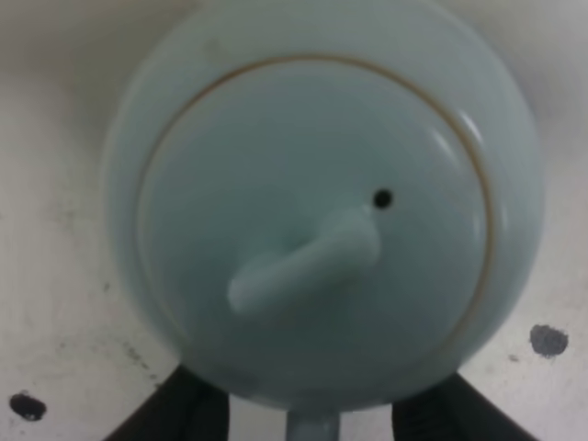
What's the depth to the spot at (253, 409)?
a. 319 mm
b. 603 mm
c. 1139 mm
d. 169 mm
d. 169 mm
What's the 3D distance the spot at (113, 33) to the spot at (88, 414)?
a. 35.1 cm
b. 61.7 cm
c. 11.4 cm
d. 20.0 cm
c. 11.4 cm
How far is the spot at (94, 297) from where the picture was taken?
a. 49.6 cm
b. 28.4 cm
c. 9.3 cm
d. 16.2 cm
d. 16.2 cm
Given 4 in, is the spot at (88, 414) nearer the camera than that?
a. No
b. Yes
a. No
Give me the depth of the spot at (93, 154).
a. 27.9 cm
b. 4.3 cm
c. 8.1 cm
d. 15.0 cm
d. 15.0 cm
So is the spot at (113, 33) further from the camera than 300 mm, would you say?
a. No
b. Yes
a. No
